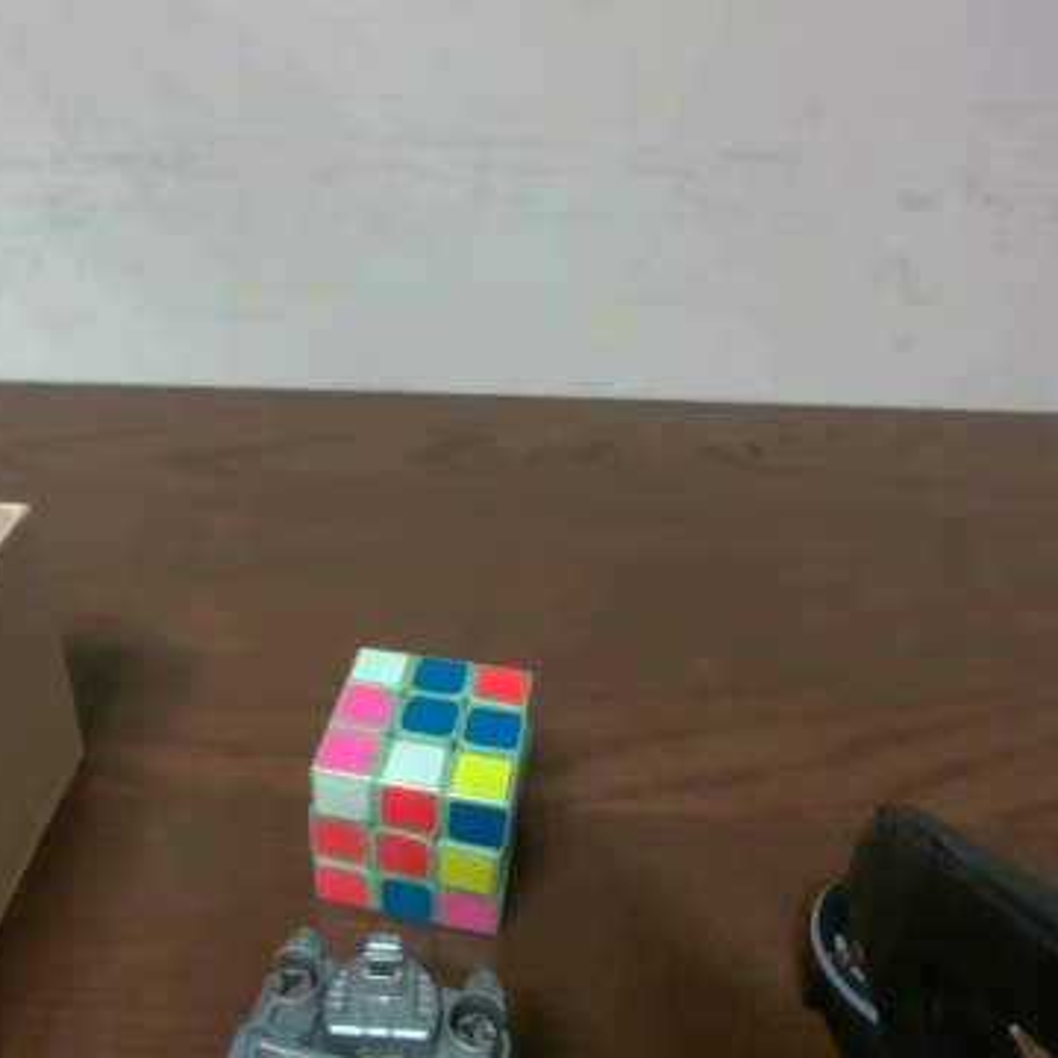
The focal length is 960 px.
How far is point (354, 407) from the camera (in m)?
0.596
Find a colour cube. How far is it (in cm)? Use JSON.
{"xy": [418, 765], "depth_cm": 25.9}
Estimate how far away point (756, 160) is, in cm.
53.4
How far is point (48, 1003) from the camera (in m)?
0.258
